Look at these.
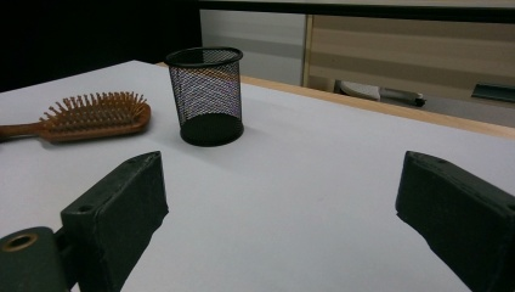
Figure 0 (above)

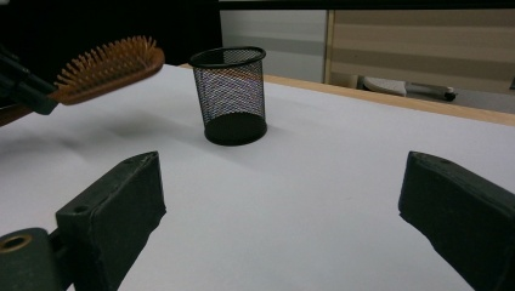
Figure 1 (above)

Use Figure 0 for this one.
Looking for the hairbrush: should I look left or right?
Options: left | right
left

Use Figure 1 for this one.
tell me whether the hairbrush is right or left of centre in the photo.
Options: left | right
left

